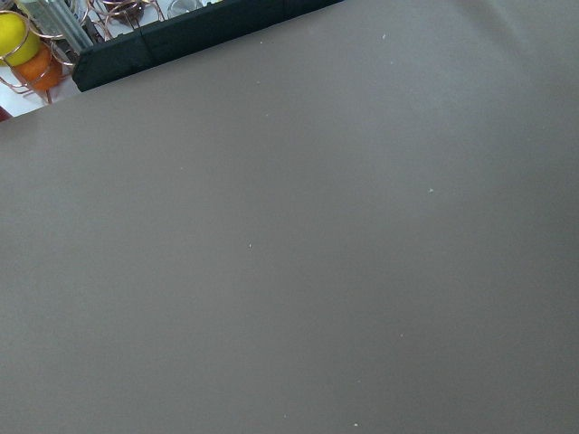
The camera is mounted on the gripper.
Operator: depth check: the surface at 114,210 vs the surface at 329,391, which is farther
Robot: the surface at 114,210
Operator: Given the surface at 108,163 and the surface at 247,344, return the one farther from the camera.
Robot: the surface at 108,163
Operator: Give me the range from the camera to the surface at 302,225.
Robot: 46.9 centimetres
